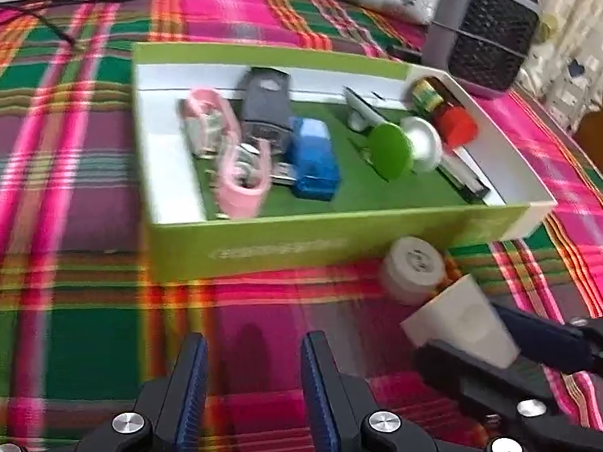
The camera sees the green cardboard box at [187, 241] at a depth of 5.6 in.
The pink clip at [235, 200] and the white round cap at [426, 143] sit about 4.9 in from each other.
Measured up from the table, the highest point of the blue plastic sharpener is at 0.7 in.
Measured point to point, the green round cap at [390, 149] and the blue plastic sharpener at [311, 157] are 2.0 in apart.
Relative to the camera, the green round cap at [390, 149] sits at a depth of 8.6 in.
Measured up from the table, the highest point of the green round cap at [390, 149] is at 1.2 in.
